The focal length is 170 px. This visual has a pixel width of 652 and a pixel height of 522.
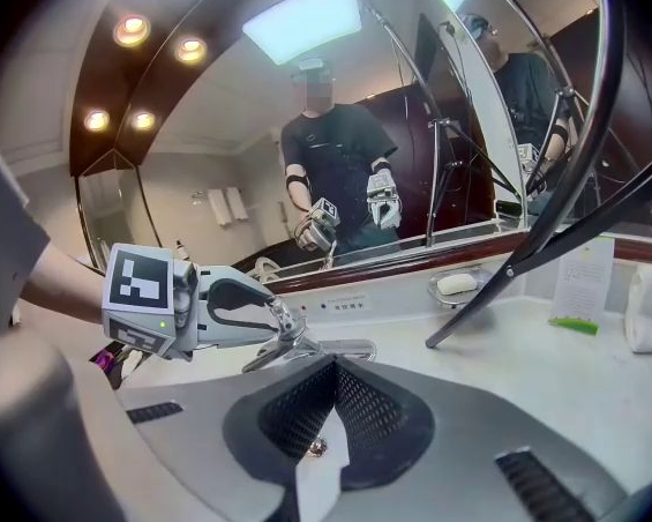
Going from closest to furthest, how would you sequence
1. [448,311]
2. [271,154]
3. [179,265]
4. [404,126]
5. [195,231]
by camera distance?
[179,265] → [448,311] → [404,126] → [195,231] → [271,154]

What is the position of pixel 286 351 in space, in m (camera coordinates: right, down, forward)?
(-0.065, 0.146, 0.261)

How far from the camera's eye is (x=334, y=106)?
0.706m

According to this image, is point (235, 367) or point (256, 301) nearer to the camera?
point (256, 301)

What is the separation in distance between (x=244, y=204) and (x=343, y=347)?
200.3 cm

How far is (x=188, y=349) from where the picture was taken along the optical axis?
14.1 centimetres

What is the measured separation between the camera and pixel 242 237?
1.818 metres

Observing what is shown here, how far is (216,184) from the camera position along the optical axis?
5.270 feet

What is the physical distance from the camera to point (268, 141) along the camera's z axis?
171.4 centimetres

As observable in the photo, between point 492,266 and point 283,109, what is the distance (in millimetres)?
2138

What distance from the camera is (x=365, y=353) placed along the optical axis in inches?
10.82

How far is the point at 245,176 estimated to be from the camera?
1.889m

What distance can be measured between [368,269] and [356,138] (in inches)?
28.26

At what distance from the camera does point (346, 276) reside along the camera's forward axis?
0.332 metres

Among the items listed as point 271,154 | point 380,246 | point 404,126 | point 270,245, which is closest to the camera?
point 380,246

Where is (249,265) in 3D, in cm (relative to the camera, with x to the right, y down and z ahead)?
(-81.0, 4.1, 178.7)

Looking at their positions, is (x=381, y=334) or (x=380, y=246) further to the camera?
(x=380, y=246)

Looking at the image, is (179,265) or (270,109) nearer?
(179,265)

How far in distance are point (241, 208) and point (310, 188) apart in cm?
126.2

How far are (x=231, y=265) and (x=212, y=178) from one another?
933 mm

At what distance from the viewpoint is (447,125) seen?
373mm

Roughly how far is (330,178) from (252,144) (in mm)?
1615

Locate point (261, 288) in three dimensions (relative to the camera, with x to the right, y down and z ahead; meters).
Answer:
(-0.093, 0.039, 0.244)
